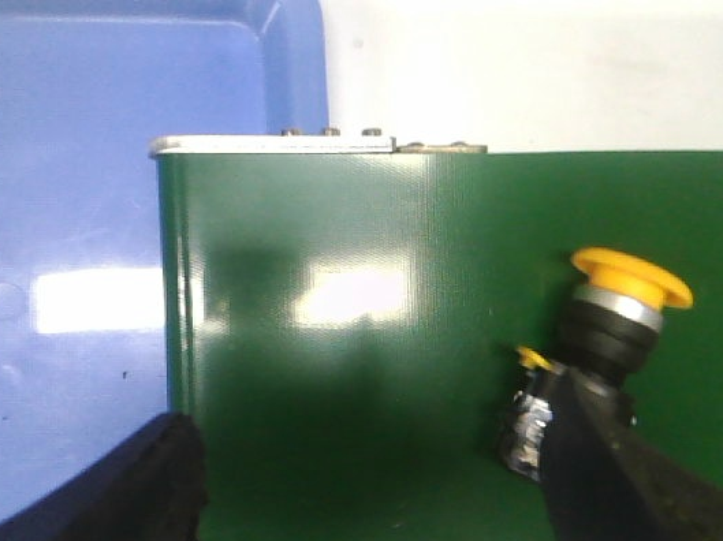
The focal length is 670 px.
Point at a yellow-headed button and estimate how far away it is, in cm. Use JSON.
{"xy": [625, 273], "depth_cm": 22.2}
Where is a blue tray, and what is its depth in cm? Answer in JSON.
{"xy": [56, 94], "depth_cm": 26.8}
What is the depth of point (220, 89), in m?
0.28
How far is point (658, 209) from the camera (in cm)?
24.3
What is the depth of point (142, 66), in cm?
27.3
